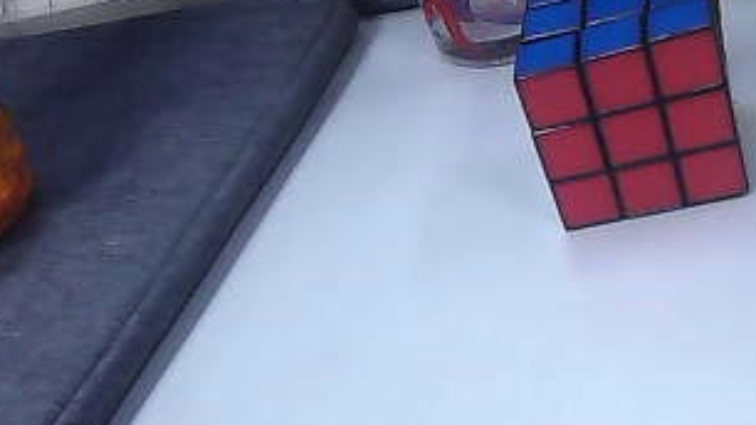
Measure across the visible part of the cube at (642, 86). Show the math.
Real span ≈ 5.7 cm
Endpoints: (524, 108), (724, 71)
Apparent span = √((724 − 524)² + (108 − 71)²) = 203 px
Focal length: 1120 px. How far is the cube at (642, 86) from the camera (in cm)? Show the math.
Depth = focal length × real span ÷ apparent span = 1120 × 5.7 ÷ 203 = 31.4 cm
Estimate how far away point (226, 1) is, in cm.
55.0
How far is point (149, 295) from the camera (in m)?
0.372
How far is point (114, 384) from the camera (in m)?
0.352
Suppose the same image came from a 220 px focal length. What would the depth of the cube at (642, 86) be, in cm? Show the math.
Depth = focal length × real span ÷ apparent span = 220 × 5.7 ÷ 203 = 6.2 cm
